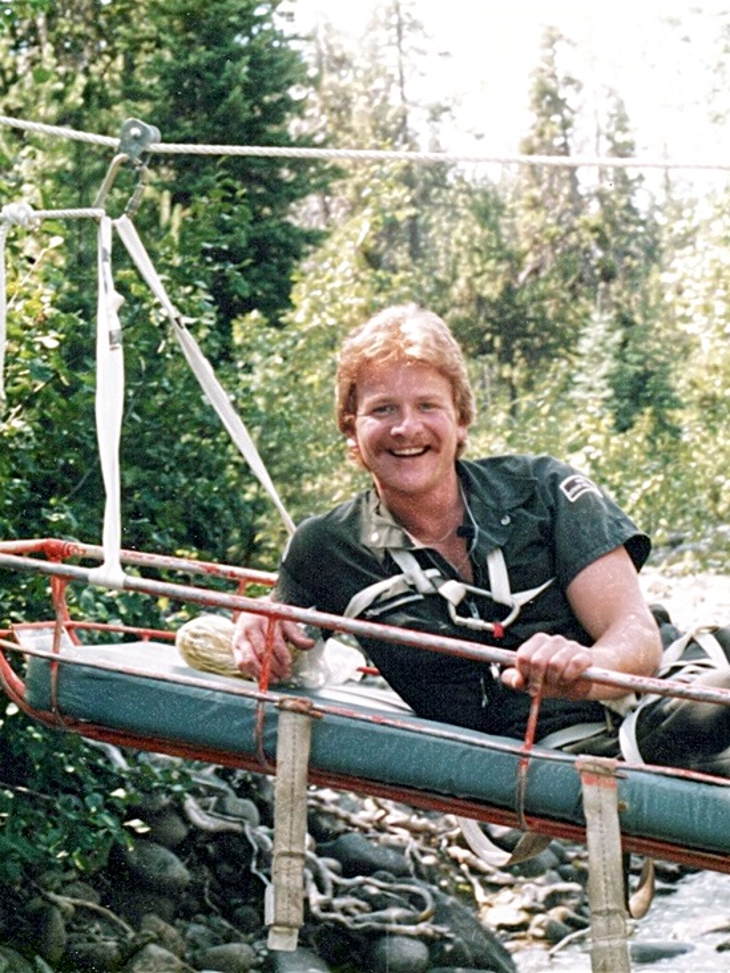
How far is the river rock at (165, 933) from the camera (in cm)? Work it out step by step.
Endpoints: (140, 921), (186, 947)
Physical size ≈ 19.7 cm
Size in pixels = √((186 - 140)² + (947 - 921)²) = 53 px
Focal length ≈ 1720 px
Depth = focal length · physical size / size in pixels = 1720 · 19.7 / 53 = 639.3 cm
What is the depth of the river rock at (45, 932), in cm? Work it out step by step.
Endpoints: (39, 899), (55, 966)
Physical size ≈ 23.9 cm
Size in pixels = √((55 - 39)² + (966 - 899)²) = 69 px
Depth = focal length · physical size / size in pixels = 1720 · 23.9 / 69 = 595.8 cm
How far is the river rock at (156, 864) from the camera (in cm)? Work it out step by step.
Endpoints: (123, 852), (188, 885)
Physical size ≈ 28.2 cm
Size in pixels = √((188 - 123)² + (885 - 852)²) = 73 px
Depth = focal length · physical size / size in pixels = 1720 · 28.2 / 73 = 664.4 cm
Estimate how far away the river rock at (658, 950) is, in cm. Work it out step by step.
Endpoints: (628, 948), (694, 948)
Physical size ≈ 28.1 cm
Size in pixels = 694 - 628 = 66 px
Depth = focal length · physical size / size in pixels = 1720 · 28.1 / 66 = 732.3 cm
